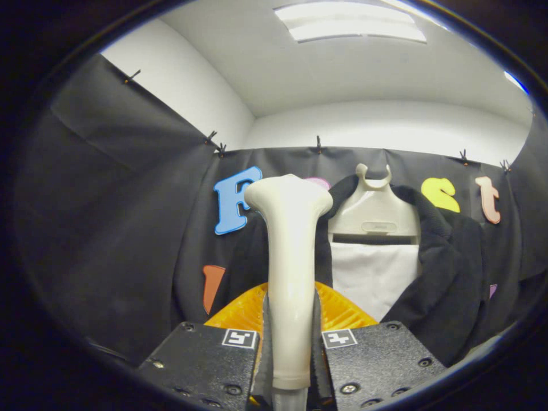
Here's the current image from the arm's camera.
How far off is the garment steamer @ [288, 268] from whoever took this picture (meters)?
0.112 meters.
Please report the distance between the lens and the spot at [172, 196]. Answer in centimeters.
78.2 centimeters.
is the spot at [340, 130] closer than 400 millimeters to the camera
No.
